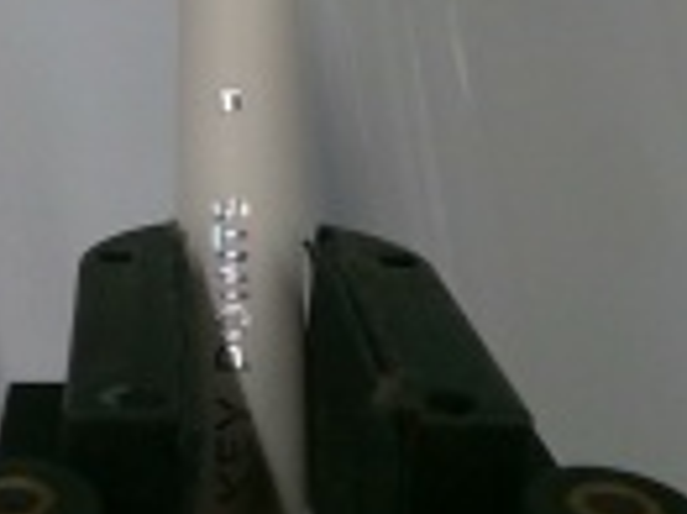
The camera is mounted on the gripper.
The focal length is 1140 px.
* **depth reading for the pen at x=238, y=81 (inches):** 3.6
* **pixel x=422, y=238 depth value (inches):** 7.3
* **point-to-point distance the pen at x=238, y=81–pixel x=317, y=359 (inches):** 0.9
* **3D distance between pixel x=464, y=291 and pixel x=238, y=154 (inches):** 3.9
